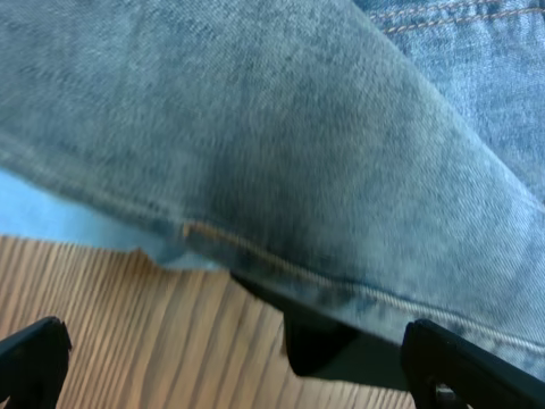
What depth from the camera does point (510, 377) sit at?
0.221 feet

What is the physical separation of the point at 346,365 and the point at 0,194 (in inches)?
6.55

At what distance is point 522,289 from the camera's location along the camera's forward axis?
0.412 feet

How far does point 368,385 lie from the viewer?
0.608 ft

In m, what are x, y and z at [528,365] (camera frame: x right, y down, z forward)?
(0.087, 0.055, 0.135)

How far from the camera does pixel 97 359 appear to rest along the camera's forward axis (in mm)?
162

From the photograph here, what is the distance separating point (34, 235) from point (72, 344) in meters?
0.053

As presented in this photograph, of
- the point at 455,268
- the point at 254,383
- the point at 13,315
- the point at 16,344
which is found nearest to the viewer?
the point at 16,344

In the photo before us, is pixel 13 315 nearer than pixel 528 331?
No

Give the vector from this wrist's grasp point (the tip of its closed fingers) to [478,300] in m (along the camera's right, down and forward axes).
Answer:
(0.076, -0.003, 0.032)

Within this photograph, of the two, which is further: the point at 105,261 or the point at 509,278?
the point at 105,261

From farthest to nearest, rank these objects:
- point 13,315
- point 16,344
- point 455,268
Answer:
point 13,315 → point 455,268 → point 16,344

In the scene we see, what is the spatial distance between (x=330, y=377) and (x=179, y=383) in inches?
2.81

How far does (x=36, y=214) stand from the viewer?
14.6 cm

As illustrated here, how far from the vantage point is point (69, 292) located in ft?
0.512

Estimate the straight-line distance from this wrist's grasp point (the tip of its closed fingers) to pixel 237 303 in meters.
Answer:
0.080

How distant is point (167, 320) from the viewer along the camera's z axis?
16.7 centimetres

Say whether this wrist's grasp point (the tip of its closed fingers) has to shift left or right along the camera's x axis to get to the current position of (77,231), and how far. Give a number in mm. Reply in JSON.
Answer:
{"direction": "left", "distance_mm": 74}

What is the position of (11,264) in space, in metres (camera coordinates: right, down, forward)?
(-0.114, 0.026, 0.149)

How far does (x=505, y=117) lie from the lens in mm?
139

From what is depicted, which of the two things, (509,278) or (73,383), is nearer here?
(509,278)

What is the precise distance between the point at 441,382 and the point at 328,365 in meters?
0.091

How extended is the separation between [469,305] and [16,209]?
6.90 inches

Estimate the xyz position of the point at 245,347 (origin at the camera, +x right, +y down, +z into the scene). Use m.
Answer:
(-0.013, 0.069, 0.177)

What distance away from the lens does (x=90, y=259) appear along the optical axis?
6.16 inches

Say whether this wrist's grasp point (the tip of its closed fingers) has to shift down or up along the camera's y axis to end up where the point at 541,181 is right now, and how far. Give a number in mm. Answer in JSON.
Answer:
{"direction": "up", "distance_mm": 43}
